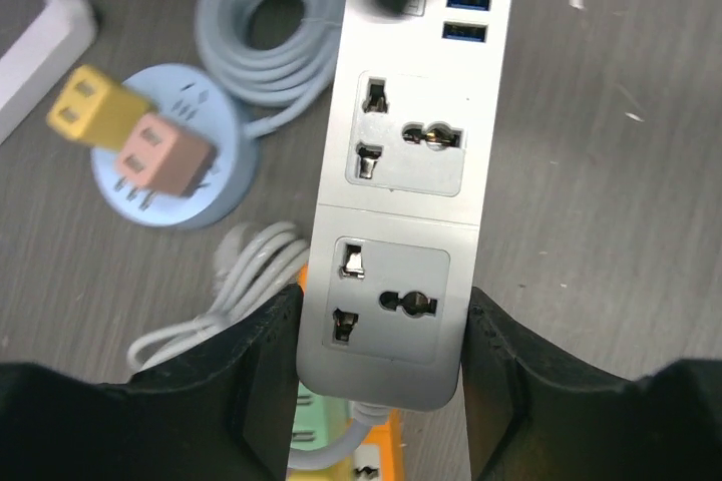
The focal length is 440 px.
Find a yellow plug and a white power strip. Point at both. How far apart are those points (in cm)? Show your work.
Yellow plug: at (96, 110), depth ≈ 24.3 cm
White power strip: at (404, 174), depth ≈ 12.3 cm
Gap in the image plane ≈ 17.8 cm
Depth gap = 24.3 − 12.3 = 12.0 cm
Distance = √(gap in the image plane² + depth gap²) = √(17.8² + 12.0²) = 21.5 cm
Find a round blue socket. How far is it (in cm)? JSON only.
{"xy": [192, 100], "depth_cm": 28.0}
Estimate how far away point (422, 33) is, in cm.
12.4
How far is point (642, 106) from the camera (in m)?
0.26
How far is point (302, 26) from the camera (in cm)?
25.6
